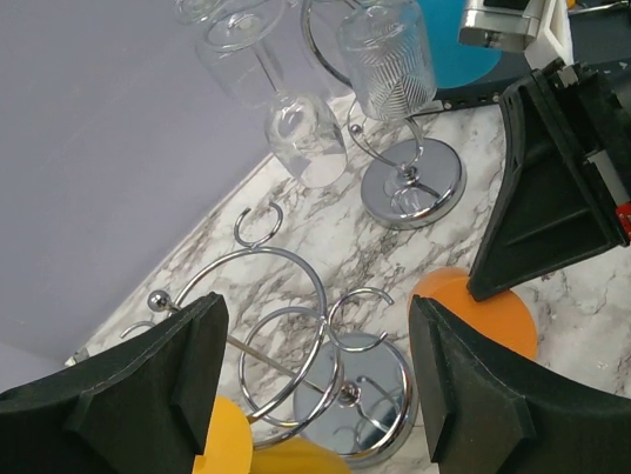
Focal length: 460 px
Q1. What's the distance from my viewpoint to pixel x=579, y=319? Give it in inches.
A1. approximately 17.8 in

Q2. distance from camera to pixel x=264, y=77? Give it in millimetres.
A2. approximately 405 mm

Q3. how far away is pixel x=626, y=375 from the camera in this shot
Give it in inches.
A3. approximately 16.1 in

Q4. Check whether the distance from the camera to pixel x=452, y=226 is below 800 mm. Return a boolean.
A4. true

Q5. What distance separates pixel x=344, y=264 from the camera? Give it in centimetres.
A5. approximately 62.5 cm

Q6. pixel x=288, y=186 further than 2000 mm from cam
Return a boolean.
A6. false

